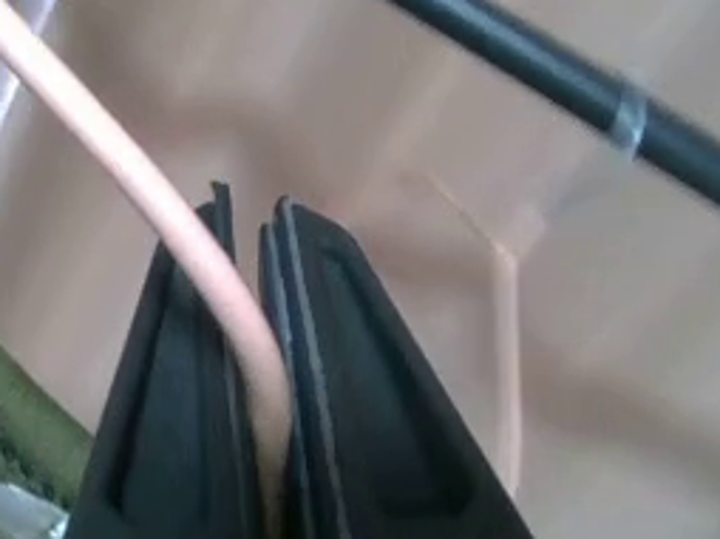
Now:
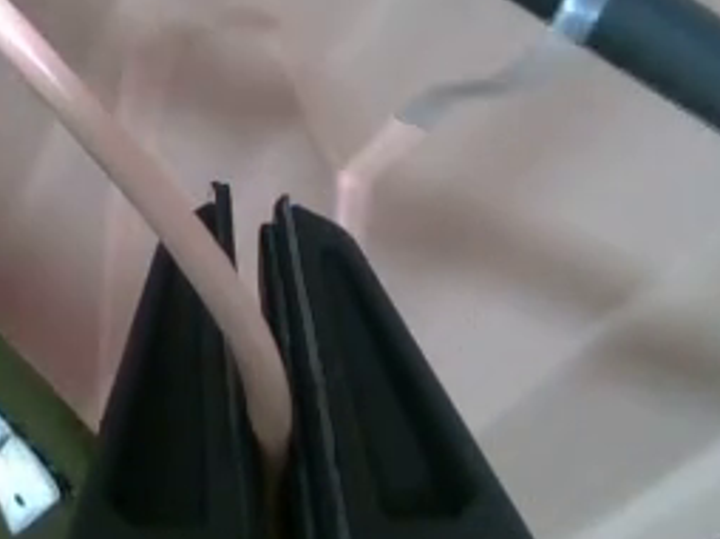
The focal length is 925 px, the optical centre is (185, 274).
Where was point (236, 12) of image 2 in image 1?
[429, 201]
